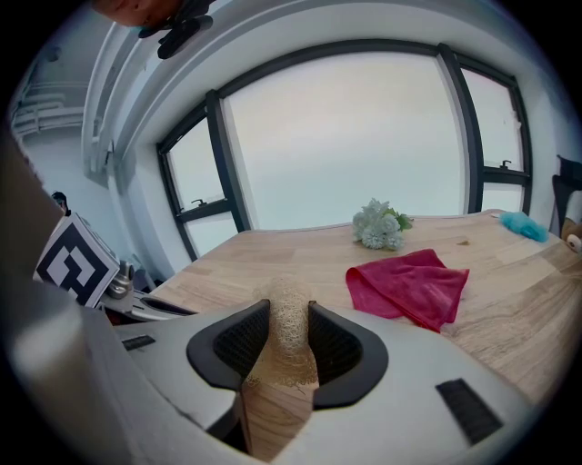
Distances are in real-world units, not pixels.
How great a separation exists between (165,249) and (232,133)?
1.272 metres

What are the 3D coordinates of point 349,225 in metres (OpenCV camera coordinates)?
(0.207, -0.022, 0.462)

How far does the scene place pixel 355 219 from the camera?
1.148ft

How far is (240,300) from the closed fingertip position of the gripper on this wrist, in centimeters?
16.9

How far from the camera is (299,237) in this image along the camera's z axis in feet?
1.514

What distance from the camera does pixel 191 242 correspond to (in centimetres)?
134.1

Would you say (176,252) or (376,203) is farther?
(176,252)

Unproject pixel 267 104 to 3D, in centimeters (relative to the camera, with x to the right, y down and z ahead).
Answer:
(-14.7, -81.3, 68.4)

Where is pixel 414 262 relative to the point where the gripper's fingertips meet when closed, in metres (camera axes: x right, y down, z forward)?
(0.221, 0.000, 0.081)

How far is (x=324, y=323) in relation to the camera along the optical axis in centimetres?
7.7

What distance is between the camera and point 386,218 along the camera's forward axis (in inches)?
10.12

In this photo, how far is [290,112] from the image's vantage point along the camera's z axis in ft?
2.206

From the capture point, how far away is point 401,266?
194 millimetres

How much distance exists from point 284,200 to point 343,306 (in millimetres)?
797

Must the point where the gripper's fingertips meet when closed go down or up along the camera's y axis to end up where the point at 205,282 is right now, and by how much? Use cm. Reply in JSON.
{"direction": "down", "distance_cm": 7.6}

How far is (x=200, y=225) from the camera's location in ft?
3.865

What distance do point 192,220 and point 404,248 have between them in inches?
60.45

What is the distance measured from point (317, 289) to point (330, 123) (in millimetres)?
847

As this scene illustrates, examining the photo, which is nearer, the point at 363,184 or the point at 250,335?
the point at 250,335

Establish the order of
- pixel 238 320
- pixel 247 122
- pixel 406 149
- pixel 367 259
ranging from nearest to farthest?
pixel 238 320 < pixel 367 259 < pixel 406 149 < pixel 247 122

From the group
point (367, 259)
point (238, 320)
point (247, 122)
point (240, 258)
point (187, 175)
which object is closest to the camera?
point (238, 320)

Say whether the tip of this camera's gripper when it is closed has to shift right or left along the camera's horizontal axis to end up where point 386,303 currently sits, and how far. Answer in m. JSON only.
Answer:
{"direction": "right", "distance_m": 0.142}

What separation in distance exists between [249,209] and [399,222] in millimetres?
942

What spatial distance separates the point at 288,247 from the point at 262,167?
0.688 meters

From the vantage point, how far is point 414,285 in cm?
15.5

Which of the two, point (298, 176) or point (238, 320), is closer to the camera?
point (238, 320)

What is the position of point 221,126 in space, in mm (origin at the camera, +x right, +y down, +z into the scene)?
(-482, -731, 753)
